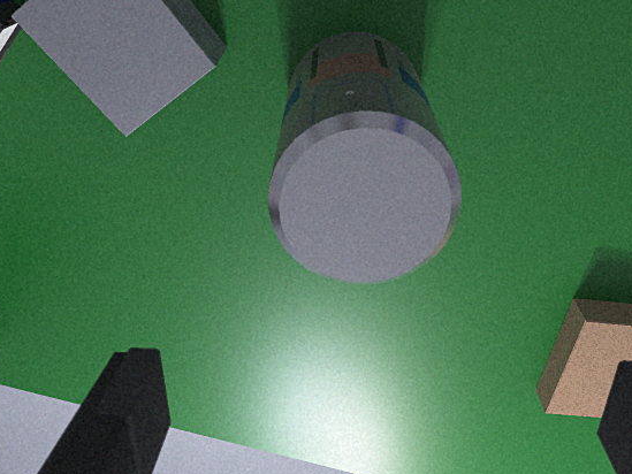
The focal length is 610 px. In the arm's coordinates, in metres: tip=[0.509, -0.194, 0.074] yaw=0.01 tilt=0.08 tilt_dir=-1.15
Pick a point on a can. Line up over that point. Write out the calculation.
Can: pixel (362, 165)
Where the gripper would land: (367, 203)
Offset right in the picture ≈ -0.002 m
Offset up in the picture ≈ 0.013 m
Picture right, in the arm's axes = (cos(yaw), sin(yaw)) = (cos(0.01), sin(0.01)) = (1.000, 0.010)
Picture up, in the arm's axes = (-sin(yaw), cos(yaw)) = (-0.010, 1.000)
Move = offset right × picture right + offset up × picture up = -0.002 × (1.000, 0.010) + 0.013 × (-0.010, 1.000) = (-0.002, 0.013) m
New position = tip + move = (0.509, -0.194) + (-0.002, 0.013) = (0.507, -0.181) m
Distance to move = √((-0.002)² + 0.013²) = 0.013 m
Lined up before moving (within 0.02 m)? 0.013 < 0.02, so yes
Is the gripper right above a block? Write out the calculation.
Block: pixel (124, 51)
Where the gripper would land: (367, 203)
Offset right in the picture ≈ -0.100 m
Offset up in the picture ≈ 0.026 m
Picture right, in the arm's axes = (cos(yaw), sin(yaw)) = (cos(0.01), sin(0.01)) = (1.000, 0.010)
Picture up, in the arm's axes = (-sin(yaw), cos(yaw)) = (-0.010, 1.000)
Move = offset right × picture right + offset up × picture up = -0.100 × (1.000, 0.010) + 0.026 × (-0.010, 1.000) = (-0.100, 0.025) m
New position = tip + move = (0.509, -0.194) + (-0.100, 0.025) = (0.409, -0.169) m
Distance to move = √((-0.100)² + 0.025²) = 0.103 m
Lined up (within 0.02 m)? 0.103 ≥ 0.02, so no
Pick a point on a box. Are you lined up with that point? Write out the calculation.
Box: pixel (630, 337)
Where the gripper would land: (367, 203)
Offset right in the picture ≈ 0.170 m
Offset up in the picture ≈ -0.139 m
Picture right, in the arm's axes = (cos(yaw), sin(yaw)) = (cos(0.01), sin(0.01)) = (1.000, 0.010)
Picture up, in the arm's axes = (-sin(yaw), cos(yaw)) = (-0.010, 1.000)
Move = offset right × picture right + offset up × picture up = 0.170 × (1.000, 0.010) + (-0.139) × (-0.010, 1.000) = (0.171, -0.137) m
New position = tip + move = (0.509, -0.194) + (0.171, -0.137) = (0.680, -0.331) m
Distance to move = √(0.171² + (-0.137)²) = 0.219 m
Lined up (within 0.02 m)? 0.219 ≥ 0.02, so no
